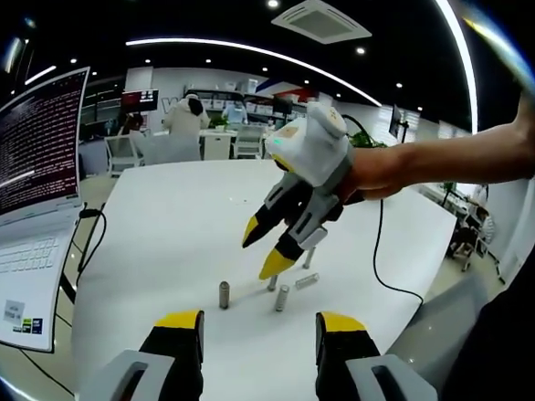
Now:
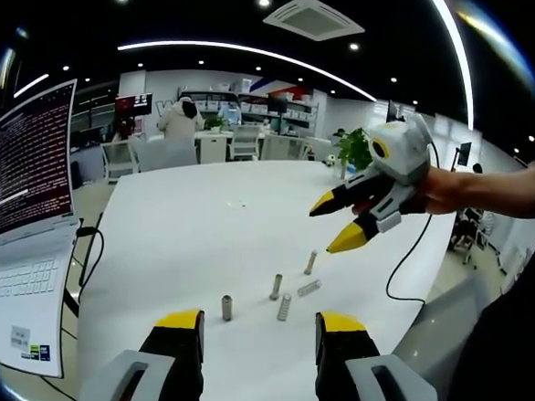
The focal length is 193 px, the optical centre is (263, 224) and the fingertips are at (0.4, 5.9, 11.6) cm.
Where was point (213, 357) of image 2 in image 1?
[209, 344]
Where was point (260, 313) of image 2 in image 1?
[258, 303]
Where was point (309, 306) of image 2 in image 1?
[307, 298]
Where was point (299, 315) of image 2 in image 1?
[296, 307]
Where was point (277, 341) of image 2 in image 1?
[275, 333]
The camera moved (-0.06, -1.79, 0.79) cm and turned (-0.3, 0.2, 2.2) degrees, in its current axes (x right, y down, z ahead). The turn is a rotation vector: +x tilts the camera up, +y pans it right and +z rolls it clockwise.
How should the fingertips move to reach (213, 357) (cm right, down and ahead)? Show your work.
Same point in image 1: (209, 344)
Lens distortion: too large to triangulate
Depth by eye ≈ 22.4 cm
Right of the camera ≈ -7.3 cm
Down from the camera ≈ 19.1 cm
From the fingertips = (right, down, depth) - fingertips = (-7.3, 19.1, 22.4) - (0.4, 5.9, 11.6) = (-7.7, 13.2, 10.8) cm
If I closed now, would that point be between the fingertips? no
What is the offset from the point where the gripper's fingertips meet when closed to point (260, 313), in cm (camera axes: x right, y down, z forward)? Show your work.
Same point in image 1: (258, 303)
Lens distortion: too large to triangulate
Depth by eye ≈ 30.4 cm
Right of the camera ≈ -0.6 cm
Down from the camera ≈ 15.1 cm
From the fingertips = (right, down, depth) - fingertips = (-0.6, 15.1, 30.4) - (0.4, 5.9, 11.6) = (-1.0, 9.2, 18.8) cm
If I closed now, would that point be between the fingertips? no
